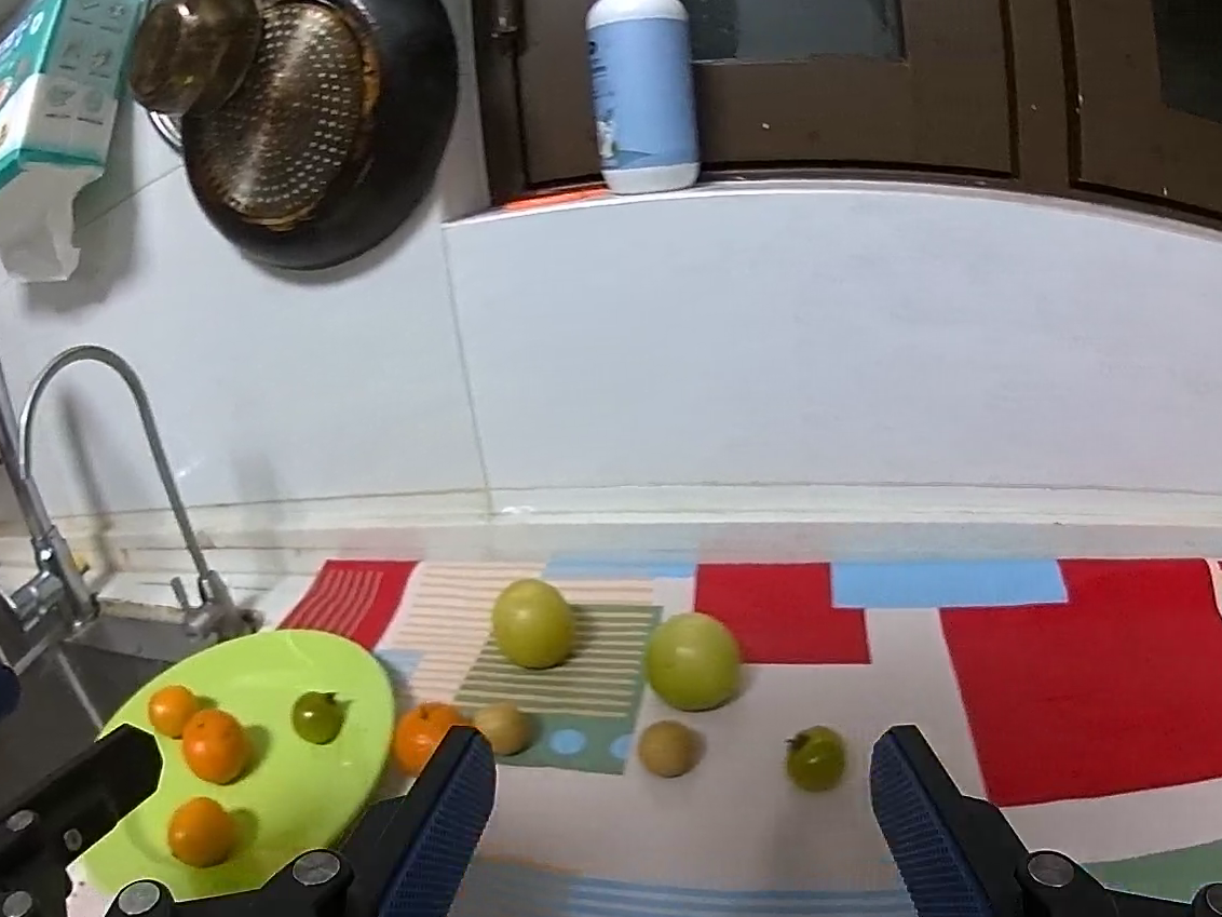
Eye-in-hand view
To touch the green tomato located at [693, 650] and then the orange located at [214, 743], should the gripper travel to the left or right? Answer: left
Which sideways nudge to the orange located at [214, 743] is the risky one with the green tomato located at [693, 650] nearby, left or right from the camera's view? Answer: right
